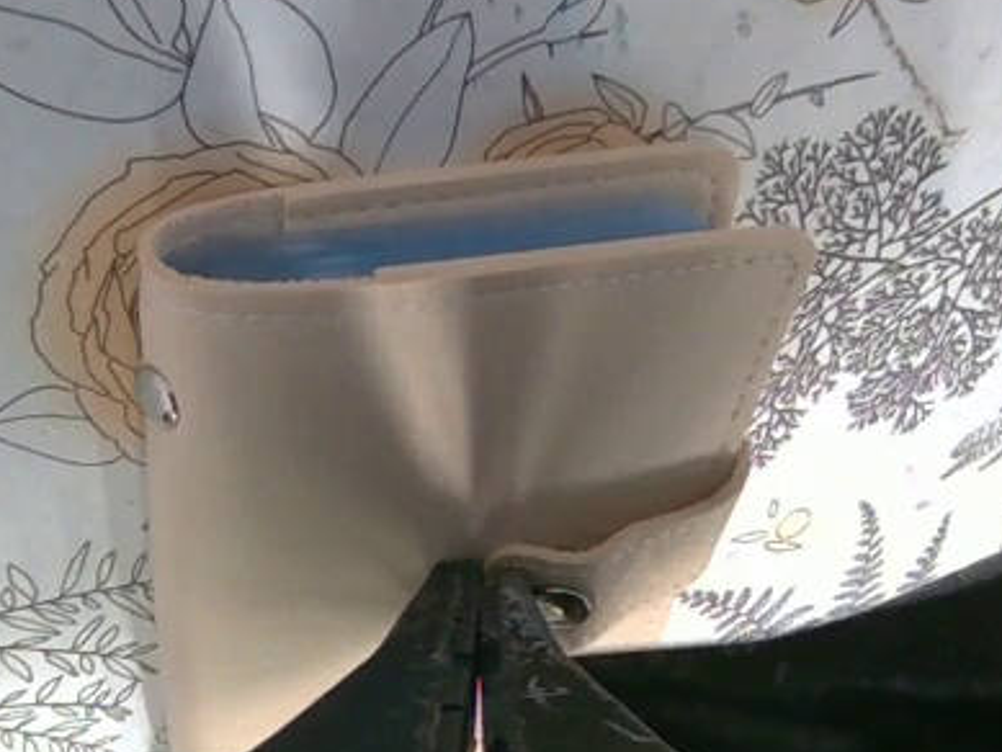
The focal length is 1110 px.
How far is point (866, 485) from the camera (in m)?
0.201
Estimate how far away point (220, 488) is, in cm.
12.2
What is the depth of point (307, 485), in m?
0.124
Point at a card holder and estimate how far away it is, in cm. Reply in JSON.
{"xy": [457, 346], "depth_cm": 11.9}
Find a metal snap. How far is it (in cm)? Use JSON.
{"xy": [153, 395], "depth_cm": 11.9}
